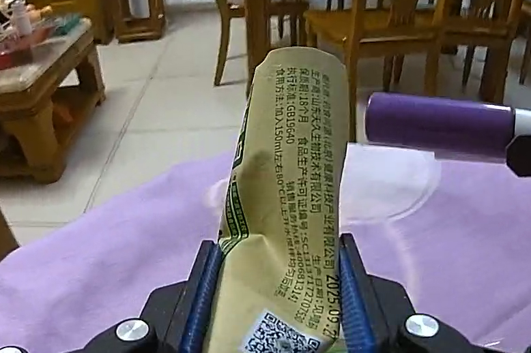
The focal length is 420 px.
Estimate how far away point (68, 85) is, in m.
2.138
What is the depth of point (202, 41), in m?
2.969
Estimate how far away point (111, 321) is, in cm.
25.9
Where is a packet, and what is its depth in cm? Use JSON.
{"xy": [277, 300], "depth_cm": 9.5}
